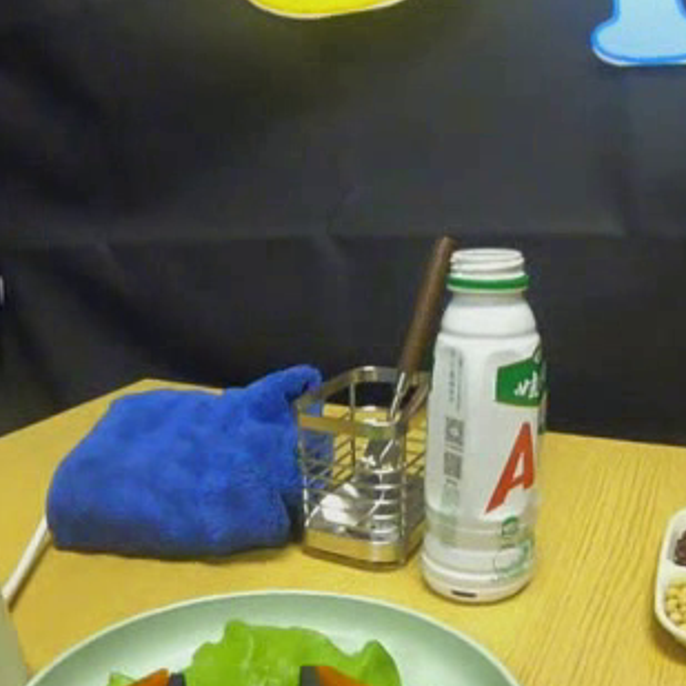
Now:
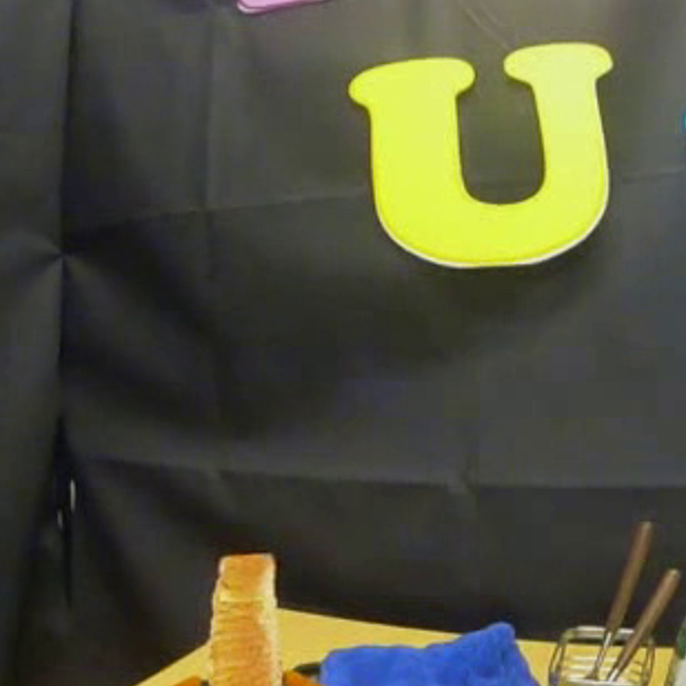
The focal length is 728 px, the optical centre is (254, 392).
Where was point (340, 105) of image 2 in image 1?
out of view
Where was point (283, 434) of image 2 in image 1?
[165, 207]
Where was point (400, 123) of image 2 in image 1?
out of view
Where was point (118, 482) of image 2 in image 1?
[27, 269]
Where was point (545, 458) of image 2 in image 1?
[412, 209]
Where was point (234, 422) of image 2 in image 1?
[123, 202]
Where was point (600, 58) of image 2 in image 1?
out of view
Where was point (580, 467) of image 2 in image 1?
[450, 217]
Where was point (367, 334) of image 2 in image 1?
[234, 99]
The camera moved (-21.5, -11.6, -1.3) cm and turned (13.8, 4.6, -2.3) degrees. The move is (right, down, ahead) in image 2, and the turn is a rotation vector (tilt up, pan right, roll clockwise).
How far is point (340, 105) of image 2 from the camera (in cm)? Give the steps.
Match in image 1: out of view, so can't triangulate
Depth ~ 89.7 cm
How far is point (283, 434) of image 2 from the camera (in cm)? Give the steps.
Match in image 1: (165, 207)
Lens distortion: too large to triangulate
Depth ~ 92.7 cm
